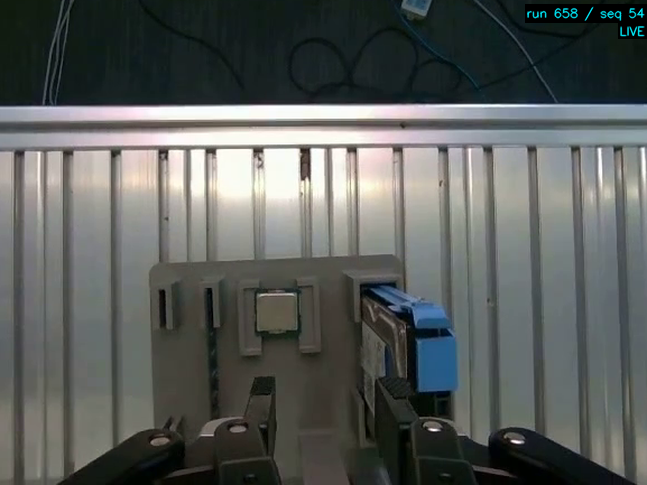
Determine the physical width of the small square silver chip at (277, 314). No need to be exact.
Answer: It's about 0.03 meters across.
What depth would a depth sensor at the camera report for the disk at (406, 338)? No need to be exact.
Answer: I'd estimate 0.22 meters.
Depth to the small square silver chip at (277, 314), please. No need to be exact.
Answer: Roughly 0.35 meters from the viewpoint.
